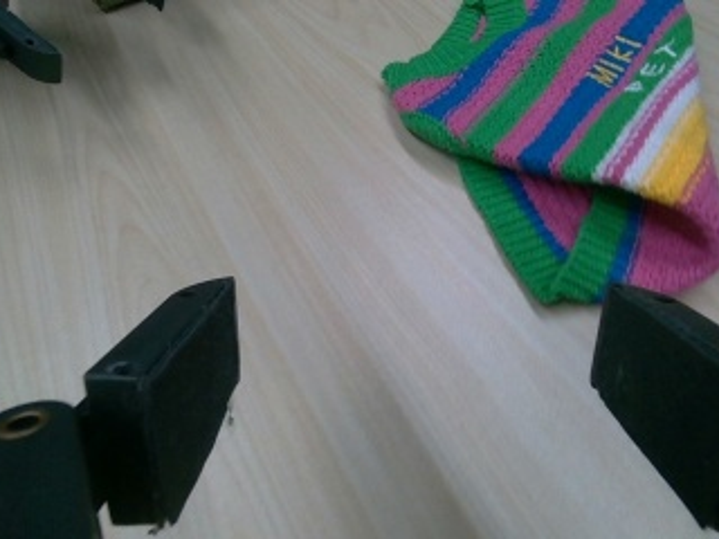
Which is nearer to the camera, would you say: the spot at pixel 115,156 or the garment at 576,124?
the garment at 576,124
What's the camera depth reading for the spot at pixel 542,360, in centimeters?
18.0cm
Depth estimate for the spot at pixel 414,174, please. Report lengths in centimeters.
23.8cm
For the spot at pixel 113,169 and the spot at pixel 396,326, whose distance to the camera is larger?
the spot at pixel 113,169
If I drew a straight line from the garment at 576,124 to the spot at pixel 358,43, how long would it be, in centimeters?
15.0cm
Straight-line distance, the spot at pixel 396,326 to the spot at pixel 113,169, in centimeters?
17.7cm
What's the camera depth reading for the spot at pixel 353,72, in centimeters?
28.7cm
